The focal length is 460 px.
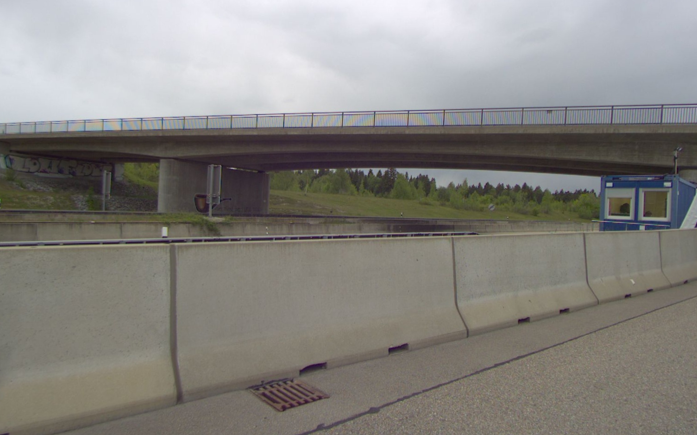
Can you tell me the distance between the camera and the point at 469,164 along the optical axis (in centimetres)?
4343

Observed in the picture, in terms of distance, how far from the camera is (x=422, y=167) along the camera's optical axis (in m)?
45.3

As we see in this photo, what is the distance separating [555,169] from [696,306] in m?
35.9

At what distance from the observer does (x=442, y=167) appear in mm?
44565

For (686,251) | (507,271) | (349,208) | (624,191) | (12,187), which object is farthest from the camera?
(349,208)

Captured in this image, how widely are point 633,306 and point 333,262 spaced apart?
5.68 meters

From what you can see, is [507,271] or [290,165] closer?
[507,271]

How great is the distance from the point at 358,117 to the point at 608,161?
16986 mm

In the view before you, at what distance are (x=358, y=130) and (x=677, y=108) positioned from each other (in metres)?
19.5

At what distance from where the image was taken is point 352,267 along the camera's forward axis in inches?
186

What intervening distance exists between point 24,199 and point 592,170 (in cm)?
5030

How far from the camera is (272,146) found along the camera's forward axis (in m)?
38.7

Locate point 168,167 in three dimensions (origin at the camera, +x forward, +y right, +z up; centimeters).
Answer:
(4202, -1705, 454)

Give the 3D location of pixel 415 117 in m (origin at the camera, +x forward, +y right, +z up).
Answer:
(32.78, 4.74, 6.83)

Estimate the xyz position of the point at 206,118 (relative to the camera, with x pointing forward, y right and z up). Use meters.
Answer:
(38.73, -12.37, 8.25)

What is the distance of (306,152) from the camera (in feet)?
127

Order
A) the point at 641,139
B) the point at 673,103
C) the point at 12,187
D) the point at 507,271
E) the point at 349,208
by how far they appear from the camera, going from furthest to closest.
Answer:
the point at 349,208 > the point at 12,187 > the point at 641,139 > the point at 673,103 > the point at 507,271

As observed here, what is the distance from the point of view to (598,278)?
8.21 meters

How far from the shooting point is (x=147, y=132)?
40.9m

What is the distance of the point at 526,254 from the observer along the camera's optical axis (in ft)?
22.5

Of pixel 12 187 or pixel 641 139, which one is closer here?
pixel 641 139

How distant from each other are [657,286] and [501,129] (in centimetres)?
2257

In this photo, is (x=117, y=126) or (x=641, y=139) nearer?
(x=641, y=139)
